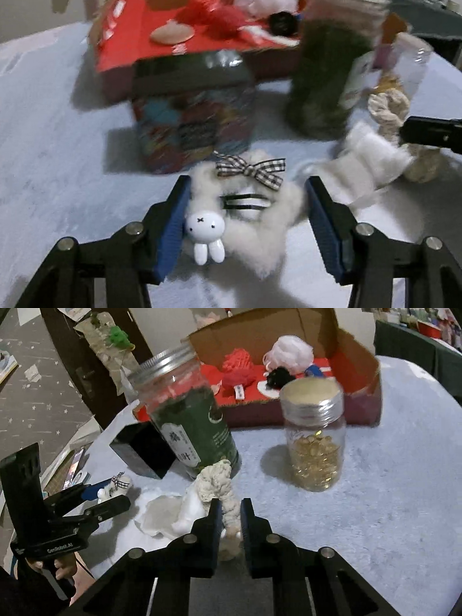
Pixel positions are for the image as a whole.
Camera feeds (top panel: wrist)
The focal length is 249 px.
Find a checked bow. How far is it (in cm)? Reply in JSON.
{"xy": [251, 170], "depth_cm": 11.3}
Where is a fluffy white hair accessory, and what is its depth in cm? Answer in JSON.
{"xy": [248, 221], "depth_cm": 10.2}
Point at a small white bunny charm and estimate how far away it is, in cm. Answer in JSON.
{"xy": [204, 233], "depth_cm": 8.7}
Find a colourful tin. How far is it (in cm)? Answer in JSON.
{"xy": [193, 113], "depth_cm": 13.0}
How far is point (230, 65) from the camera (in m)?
0.14
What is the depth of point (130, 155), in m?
0.16
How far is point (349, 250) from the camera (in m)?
0.07
